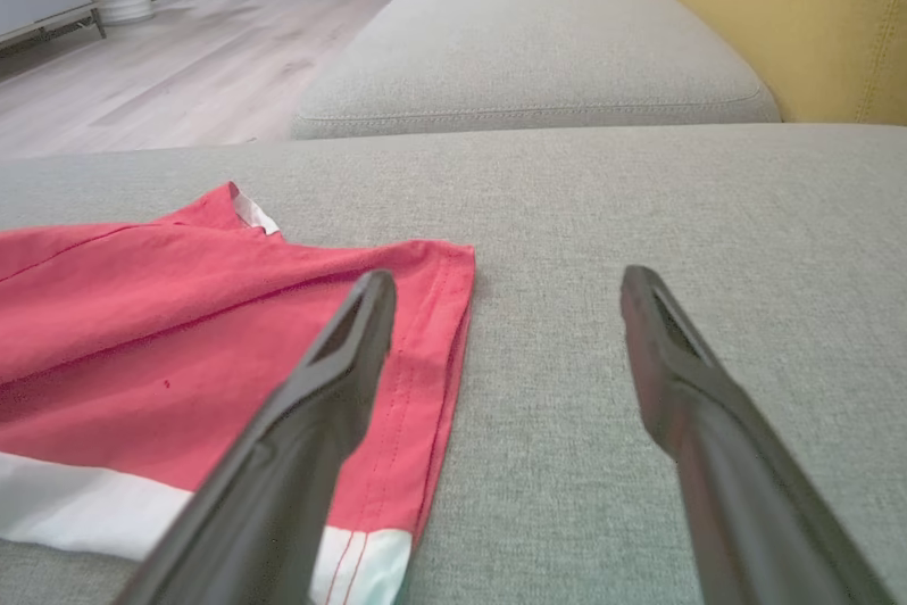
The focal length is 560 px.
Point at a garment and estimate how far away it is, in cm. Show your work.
Position in the image: (26, 373)
Edges: (93, 550), (128, 225)
Apparent span = sqrt((128 - 93)^2 + (550 - 225)^2) = 327 px
Real span: about 11.7 cm
Distance from the camera = focal length * real span / apparent span = 560 * 11.7 / 327 = 20.0 cm
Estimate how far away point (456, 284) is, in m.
0.24
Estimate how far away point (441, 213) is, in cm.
30.8
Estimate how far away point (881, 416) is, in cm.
19.1
